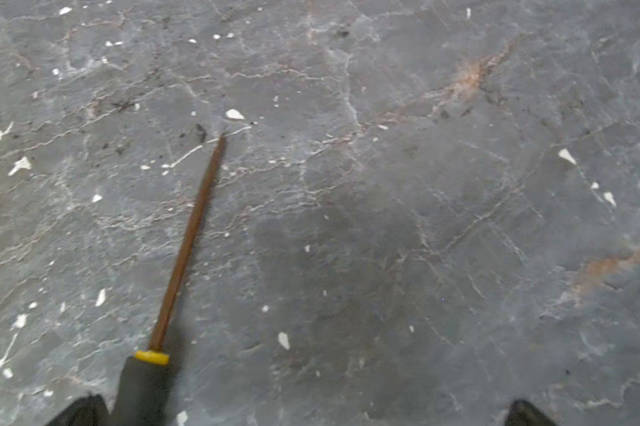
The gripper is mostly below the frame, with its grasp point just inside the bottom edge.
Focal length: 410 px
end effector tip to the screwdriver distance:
9.7 cm.
